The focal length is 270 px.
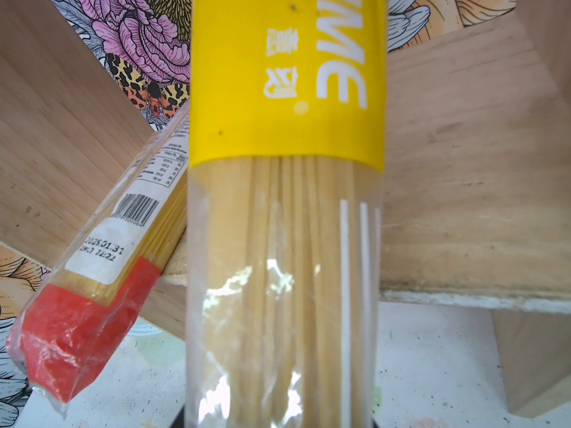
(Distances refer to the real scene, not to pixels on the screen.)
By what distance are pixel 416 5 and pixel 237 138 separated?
1.465 ft

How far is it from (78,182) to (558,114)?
368mm

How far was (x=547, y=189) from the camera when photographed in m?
0.114

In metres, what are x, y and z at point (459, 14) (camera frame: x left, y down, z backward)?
(-0.237, -0.255, -0.397)

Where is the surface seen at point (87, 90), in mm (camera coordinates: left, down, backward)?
(215, -125, -286)

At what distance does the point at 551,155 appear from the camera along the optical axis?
0.122 metres

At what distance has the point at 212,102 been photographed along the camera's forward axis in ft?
0.247

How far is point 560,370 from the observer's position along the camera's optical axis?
14.2 cm

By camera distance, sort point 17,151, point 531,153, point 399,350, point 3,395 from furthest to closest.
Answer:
point 3,395, point 399,350, point 17,151, point 531,153

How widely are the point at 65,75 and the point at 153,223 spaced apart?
21.7 centimetres

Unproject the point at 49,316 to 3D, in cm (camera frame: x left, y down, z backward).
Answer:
(12.6, 5.1, -13.2)

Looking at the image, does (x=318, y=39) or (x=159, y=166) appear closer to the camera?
(x=318, y=39)

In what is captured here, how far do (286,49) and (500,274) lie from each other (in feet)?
0.339

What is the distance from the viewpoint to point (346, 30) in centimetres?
7.9

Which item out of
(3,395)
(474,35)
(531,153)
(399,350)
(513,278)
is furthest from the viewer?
(3,395)

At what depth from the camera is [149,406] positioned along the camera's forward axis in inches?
13.76

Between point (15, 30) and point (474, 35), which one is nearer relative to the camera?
point (474, 35)

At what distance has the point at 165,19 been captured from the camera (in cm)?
41.7

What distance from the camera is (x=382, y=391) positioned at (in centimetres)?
26.4

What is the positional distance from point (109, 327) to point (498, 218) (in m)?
0.198

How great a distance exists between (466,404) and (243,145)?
11.80 inches

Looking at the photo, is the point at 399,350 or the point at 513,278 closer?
the point at 513,278

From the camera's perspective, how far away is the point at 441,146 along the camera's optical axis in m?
0.149
